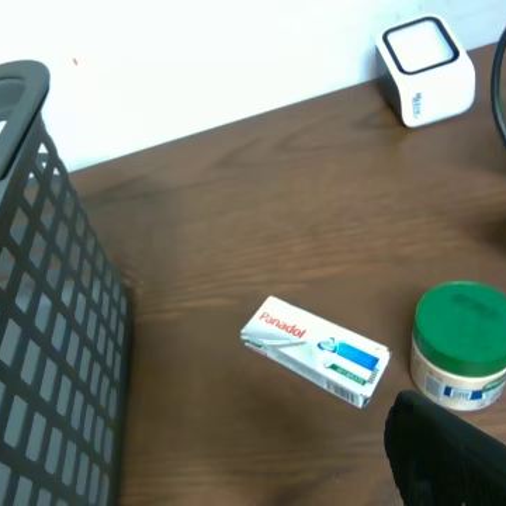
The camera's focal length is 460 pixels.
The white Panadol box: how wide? 5.2 centimeters.
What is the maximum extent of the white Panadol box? 12.0 centimeters.
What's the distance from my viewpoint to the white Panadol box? 39.2 centimeters.
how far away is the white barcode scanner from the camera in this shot 53.9 centimeters.
